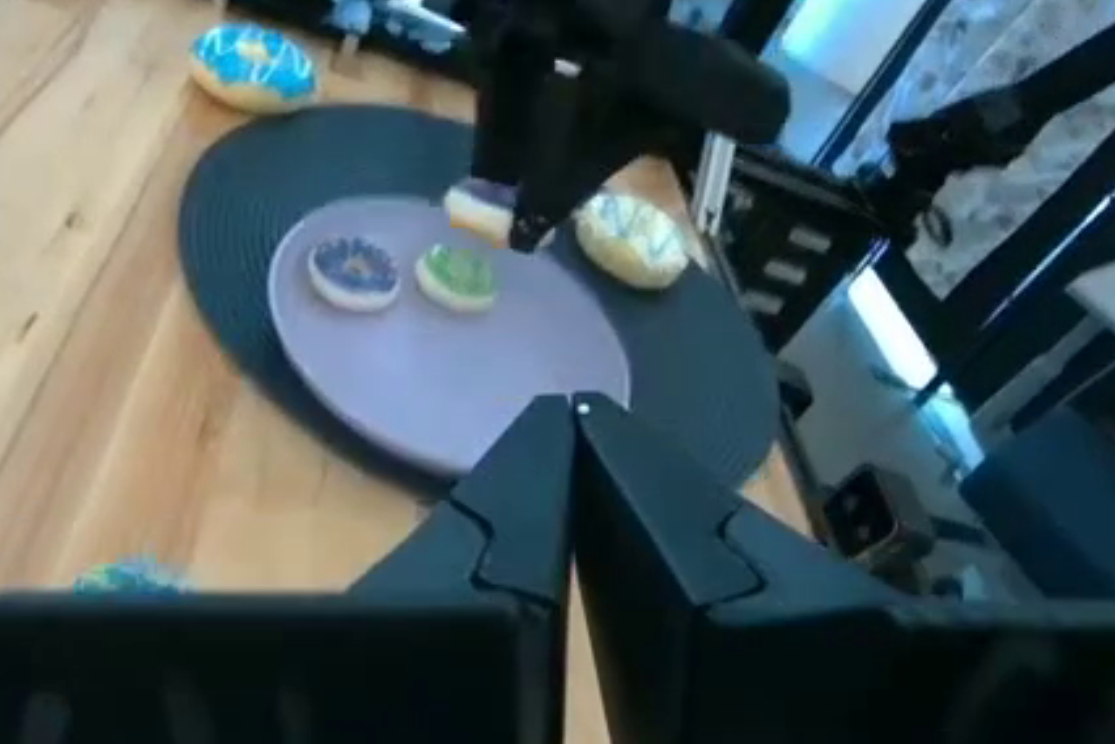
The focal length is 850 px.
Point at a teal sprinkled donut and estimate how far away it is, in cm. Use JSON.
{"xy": [249, 66], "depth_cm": 56.0}
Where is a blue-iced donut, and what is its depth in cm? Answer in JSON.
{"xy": [349, 265], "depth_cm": 45.1}
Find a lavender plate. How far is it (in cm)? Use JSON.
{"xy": [425, 373], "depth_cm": 43.3}
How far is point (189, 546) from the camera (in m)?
0.324
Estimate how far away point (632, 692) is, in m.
0.076
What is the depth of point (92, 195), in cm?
45.1
